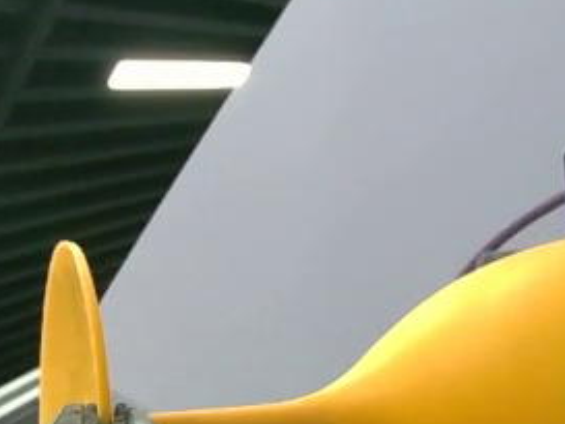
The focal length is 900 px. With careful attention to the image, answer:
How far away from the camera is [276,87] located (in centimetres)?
84.8

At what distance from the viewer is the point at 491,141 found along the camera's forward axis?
0.784 m

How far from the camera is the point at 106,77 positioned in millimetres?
3148

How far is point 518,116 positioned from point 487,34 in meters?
0.071

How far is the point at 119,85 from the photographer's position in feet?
10.778

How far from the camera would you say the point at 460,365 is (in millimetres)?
180

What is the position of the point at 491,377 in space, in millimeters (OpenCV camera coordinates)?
(38, 32, 177)

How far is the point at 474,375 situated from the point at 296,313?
699mm

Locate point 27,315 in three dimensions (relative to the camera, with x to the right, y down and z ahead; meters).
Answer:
(-1.097, 0.443, 3.739)

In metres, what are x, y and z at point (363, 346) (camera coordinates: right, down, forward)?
(0.071, 0.125, 0.853)

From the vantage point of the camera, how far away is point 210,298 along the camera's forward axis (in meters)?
0.908

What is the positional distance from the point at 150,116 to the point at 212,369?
112.20 inches

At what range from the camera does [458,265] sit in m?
0.809

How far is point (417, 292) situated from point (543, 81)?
0.204 metres

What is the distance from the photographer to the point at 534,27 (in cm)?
76.0

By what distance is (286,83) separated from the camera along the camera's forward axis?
0.844 m
